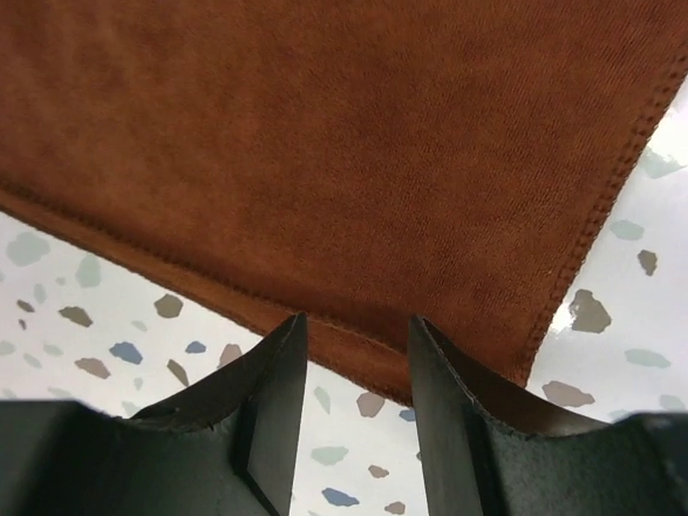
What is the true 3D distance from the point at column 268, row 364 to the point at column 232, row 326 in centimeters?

Just about 12.6cm.

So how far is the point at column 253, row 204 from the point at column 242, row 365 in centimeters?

Around 10.0cm.

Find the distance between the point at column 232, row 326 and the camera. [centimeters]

The point at column 232, row 326 sits about 22.0cm away.

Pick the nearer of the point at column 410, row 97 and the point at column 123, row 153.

The point at column 410, row 97 is in front.

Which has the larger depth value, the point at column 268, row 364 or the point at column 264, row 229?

The point at column 264, row 229 is the farther one.

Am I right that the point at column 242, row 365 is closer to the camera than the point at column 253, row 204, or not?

yes

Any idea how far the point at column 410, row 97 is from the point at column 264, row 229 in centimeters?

They're about 7.7cm apart.

